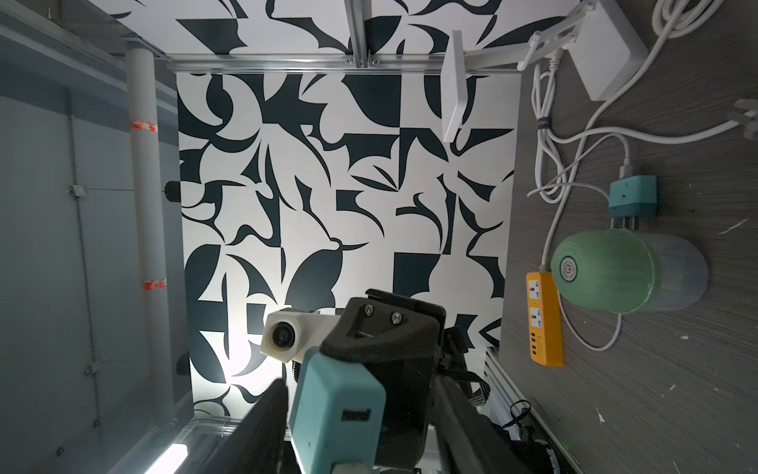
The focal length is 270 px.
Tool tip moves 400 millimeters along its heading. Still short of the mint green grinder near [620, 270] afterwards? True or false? False
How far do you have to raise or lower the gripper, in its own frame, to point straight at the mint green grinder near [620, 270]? 58 millimeters down
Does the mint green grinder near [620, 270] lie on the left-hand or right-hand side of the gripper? Right
